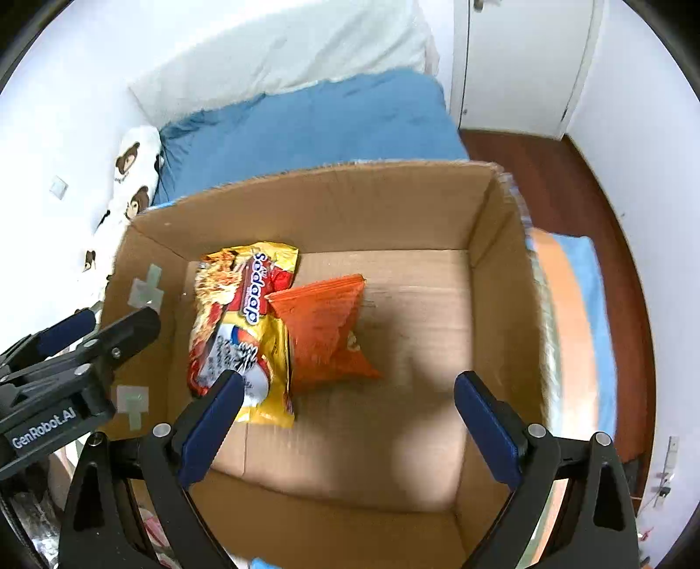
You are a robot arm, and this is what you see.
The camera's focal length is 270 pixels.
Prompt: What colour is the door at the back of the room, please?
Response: White

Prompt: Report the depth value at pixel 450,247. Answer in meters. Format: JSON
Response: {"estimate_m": 0.216}

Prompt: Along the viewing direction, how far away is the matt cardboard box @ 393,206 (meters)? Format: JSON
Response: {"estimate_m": 0.177}

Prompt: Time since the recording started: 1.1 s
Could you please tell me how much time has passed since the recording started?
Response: 1.1 s

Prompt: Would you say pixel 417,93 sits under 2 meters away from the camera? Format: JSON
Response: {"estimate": true}

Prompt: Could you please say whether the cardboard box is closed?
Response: No, it's open

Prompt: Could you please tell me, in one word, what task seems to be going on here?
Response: Packing

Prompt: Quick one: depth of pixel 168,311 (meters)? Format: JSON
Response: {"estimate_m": 0.258}

